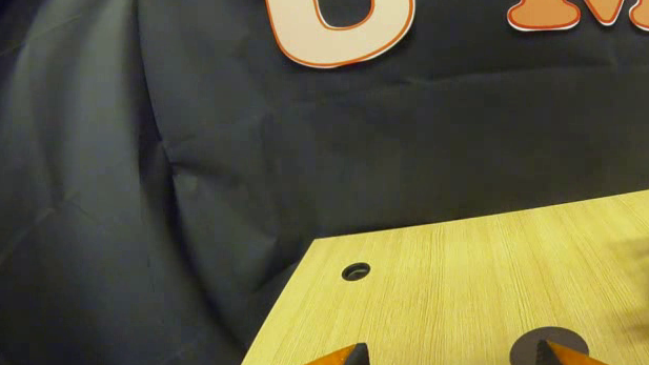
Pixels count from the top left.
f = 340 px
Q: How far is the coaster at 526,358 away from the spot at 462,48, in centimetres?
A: 54.3 cm
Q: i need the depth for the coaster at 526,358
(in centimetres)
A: 29.2 cm
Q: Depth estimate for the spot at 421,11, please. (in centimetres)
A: 49.1 cm
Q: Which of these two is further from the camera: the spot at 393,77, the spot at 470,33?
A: the spot at 393,77
